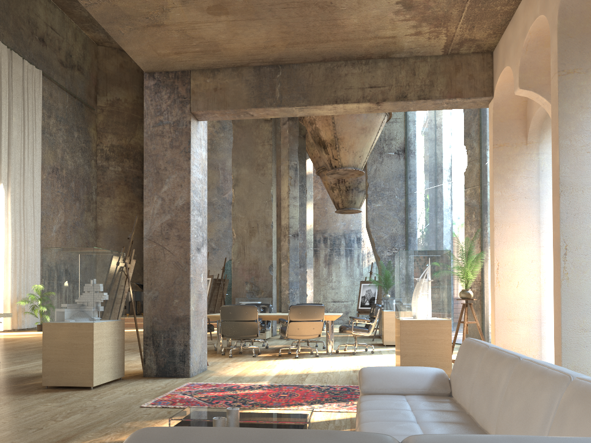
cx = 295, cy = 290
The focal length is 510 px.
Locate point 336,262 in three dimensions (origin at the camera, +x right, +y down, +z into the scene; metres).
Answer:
(1.57, -1.07, 19.52)

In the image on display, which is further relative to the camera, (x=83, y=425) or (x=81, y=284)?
(x=81, y=284)

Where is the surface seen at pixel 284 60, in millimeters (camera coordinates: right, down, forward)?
(-136, -2768, 6108)

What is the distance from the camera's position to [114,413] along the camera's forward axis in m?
4.33

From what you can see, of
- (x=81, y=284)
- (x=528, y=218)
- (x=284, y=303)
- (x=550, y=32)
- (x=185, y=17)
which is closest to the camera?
(x=550, y=32)

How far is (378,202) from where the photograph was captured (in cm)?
1244

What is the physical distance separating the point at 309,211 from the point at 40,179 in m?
9.07

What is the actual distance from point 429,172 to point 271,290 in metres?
36.6

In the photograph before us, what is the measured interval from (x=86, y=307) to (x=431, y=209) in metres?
30.3

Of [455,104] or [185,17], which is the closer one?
[185,17]

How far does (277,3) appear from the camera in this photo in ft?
16.2

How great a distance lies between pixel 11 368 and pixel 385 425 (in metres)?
6.54

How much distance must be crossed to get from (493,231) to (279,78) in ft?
10.4

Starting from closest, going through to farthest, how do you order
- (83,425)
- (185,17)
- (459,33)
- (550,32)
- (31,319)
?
(83,425) → (550,32) → (185,17) → (459,33) → (31,319)

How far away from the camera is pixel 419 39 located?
5628 millimetres

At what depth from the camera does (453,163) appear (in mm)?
15122

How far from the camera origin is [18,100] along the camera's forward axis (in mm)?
15867

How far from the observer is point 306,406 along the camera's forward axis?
14.9ft

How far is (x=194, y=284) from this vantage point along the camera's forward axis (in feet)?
21.3

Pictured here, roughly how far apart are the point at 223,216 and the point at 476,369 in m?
18.5

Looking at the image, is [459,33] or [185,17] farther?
[459,33]

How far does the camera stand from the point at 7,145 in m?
15.4

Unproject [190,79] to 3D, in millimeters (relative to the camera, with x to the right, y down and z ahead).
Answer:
(-1322, -2639, 6365)
